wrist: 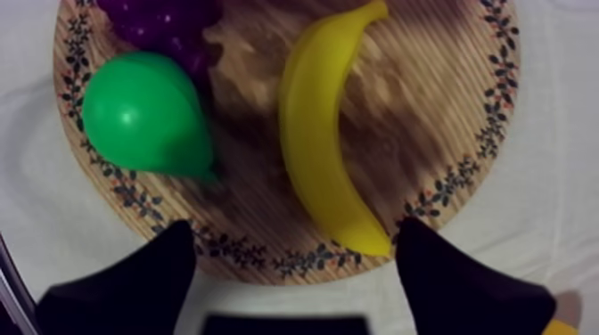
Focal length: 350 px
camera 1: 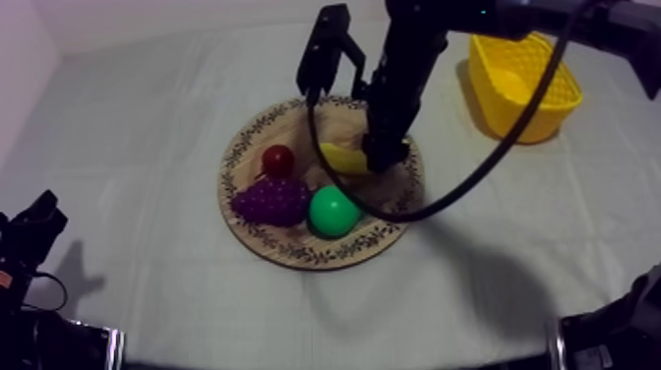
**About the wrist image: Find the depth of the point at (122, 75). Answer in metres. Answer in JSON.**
{"value_m": 0.138}

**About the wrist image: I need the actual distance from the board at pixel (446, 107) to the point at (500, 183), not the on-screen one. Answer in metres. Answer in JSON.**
{"value_m": 0.076}

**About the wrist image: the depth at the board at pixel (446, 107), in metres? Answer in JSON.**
{"value_m": 0.202}

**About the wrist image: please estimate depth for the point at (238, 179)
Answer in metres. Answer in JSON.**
{"value_m": 0.210}

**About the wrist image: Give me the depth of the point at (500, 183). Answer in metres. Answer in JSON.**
{"value_m": 0.225}

